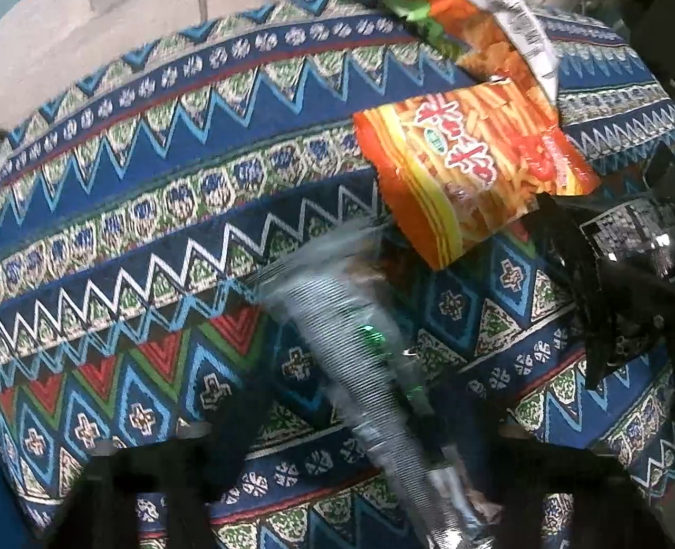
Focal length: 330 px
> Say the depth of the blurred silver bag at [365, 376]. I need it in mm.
107mm
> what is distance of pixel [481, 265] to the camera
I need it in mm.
143mm
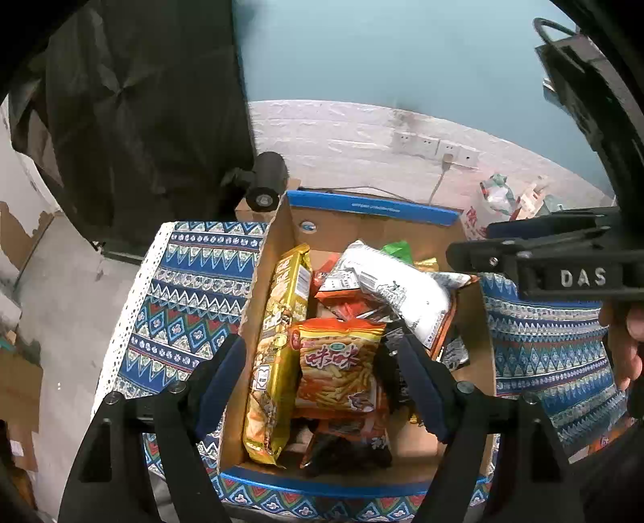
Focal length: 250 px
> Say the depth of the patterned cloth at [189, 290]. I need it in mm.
344mm
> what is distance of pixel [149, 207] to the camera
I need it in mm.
472mm
